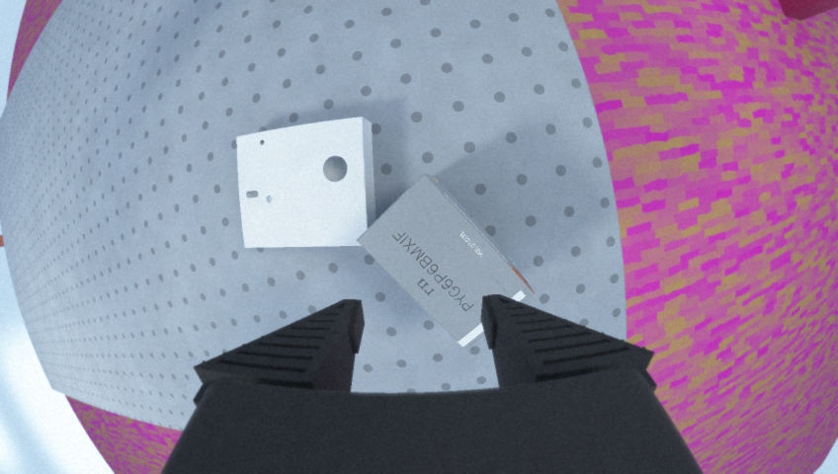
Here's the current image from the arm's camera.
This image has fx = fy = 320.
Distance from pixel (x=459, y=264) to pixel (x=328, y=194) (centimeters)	11.9cm
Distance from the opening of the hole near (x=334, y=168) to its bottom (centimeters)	2.1cm
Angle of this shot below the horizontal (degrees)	78°
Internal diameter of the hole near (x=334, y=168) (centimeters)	2.0cm
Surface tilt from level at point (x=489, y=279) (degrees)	0°
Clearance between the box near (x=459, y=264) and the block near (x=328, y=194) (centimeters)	0.8cm
